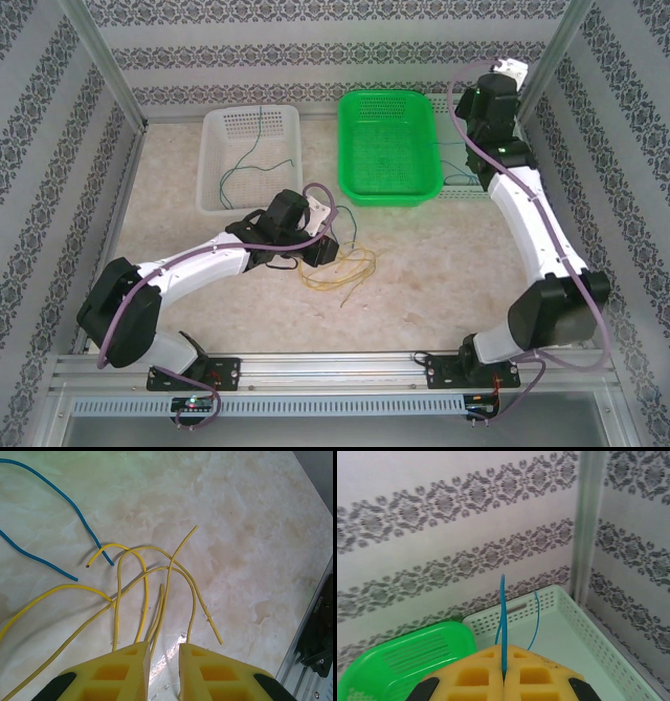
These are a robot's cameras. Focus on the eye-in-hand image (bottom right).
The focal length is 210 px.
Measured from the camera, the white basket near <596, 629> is 41cm away.
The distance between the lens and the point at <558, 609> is 54cm.
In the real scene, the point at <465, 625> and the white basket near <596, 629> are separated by 27cm, point to point.
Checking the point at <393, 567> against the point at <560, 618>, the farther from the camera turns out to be the point at <560, 618>.
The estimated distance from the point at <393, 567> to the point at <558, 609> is 40cm.
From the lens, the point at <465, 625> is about 44cm away.
